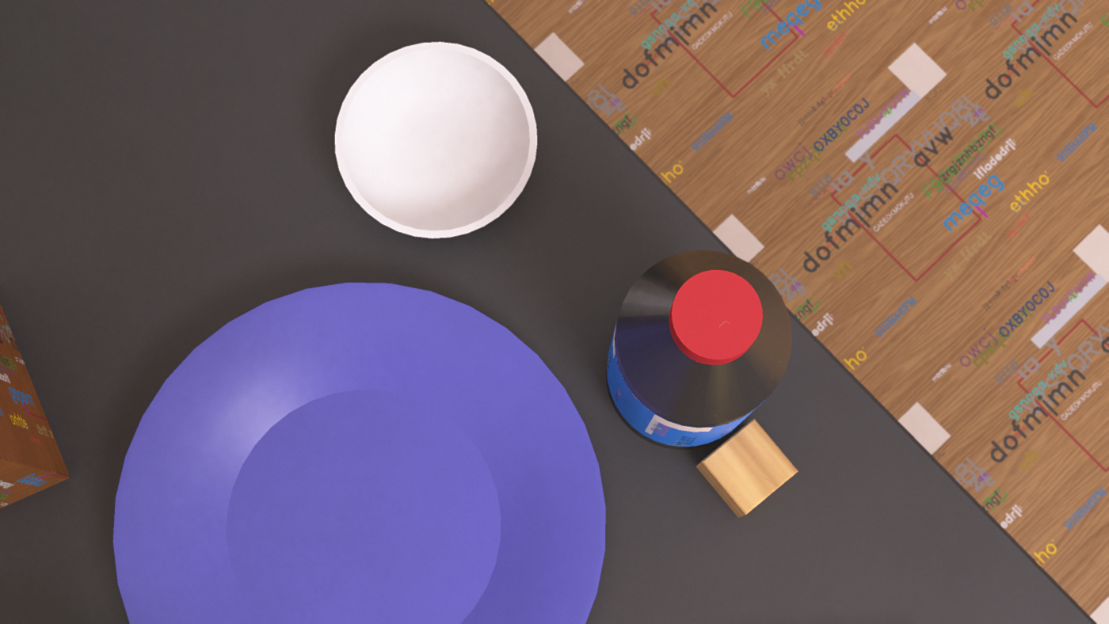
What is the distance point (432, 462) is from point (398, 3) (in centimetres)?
19.8

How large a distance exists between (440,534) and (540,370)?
0.078 metres

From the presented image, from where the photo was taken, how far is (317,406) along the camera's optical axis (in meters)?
0.716

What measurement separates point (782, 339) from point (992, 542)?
0.165m

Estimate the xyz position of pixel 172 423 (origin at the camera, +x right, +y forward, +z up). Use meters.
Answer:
(-0.154, 0.703, -0.045)

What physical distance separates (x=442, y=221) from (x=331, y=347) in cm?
6.9

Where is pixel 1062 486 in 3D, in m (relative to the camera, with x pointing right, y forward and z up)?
(0.463, 1.585, -0.159)

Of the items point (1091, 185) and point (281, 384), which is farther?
point (1091, 185)

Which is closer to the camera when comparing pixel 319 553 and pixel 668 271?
pixel 668 271

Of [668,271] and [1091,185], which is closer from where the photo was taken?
[668,271]

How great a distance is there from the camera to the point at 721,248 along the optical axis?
0.733 meters

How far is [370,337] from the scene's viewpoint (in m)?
0.713

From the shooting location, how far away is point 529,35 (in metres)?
1.653

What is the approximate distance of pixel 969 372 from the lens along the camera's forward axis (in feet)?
5.256

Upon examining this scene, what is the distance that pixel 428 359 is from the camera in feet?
2.340

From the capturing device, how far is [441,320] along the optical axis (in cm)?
71.0

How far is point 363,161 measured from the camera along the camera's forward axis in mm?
727
